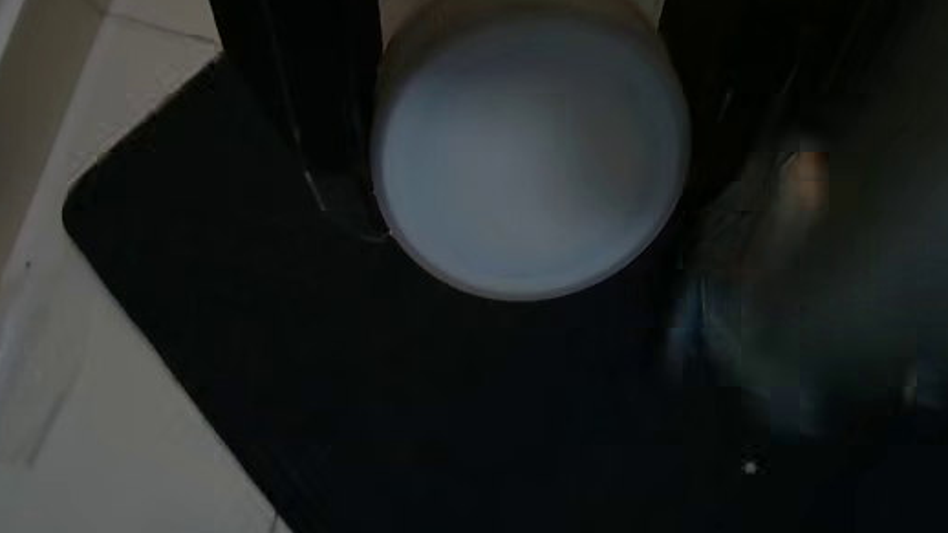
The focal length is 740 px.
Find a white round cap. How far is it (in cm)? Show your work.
Pixel: (531, 151)
Endpoints: (374, 156), (687, 156)
Apparent size = 687 − 374 = 313 px
Actual size ≈ 3.3 cm
Depth = focal length × actual size ÷ apparent size = 740 × 3.3 ÷ 313 = 7.8 cm
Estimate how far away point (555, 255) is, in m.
0.083
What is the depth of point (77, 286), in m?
0.766
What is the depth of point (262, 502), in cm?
69.6
